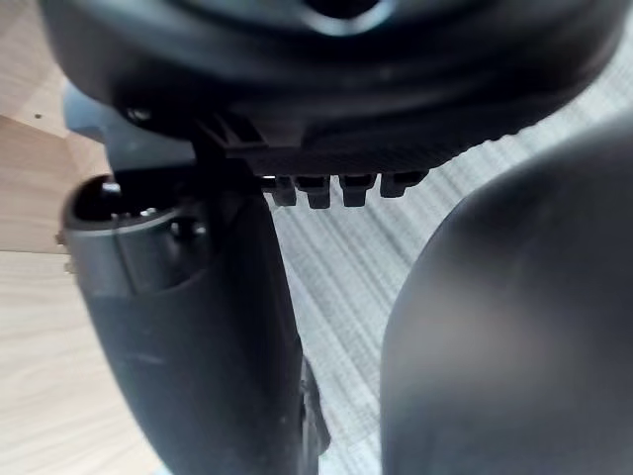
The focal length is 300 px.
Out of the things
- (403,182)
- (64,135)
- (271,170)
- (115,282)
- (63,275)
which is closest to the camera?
(115,282)

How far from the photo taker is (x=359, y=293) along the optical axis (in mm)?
589

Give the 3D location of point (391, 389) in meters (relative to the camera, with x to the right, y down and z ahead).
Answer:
(0.032, 0.069, 0.140)

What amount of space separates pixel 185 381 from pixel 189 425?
0.037 ft

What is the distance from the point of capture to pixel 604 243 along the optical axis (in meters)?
0.08

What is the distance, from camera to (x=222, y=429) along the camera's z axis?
61 mm

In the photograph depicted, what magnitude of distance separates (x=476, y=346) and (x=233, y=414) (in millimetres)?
64

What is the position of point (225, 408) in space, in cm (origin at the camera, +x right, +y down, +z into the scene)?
(-1.9, 3.3, 5.9)

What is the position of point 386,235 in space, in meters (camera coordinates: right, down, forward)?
(0.124, -0.012, 0.583)

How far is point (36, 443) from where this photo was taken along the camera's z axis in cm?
40.7

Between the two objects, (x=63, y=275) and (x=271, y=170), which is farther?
(x=63, y=275)

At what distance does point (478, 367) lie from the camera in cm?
7.9

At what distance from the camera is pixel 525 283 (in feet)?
0.27

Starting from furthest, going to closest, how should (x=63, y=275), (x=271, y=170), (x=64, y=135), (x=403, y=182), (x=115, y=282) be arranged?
(x=64, y=135) → (x=63, y=275) → (x=403, y=182) → (x=271, y=170) → (x=115, y=282)

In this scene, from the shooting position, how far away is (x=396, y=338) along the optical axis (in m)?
0.16

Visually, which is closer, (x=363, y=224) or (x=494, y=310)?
(x=494, y=310)

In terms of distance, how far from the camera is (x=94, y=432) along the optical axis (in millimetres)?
482

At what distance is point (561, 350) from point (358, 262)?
482 millimetres

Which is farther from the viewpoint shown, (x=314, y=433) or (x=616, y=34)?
(x=314, y=433)

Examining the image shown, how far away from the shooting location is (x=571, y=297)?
12.4cm

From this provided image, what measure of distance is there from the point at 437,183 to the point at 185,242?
0.58m

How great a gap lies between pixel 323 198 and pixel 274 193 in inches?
1.43

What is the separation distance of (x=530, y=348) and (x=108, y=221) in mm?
133
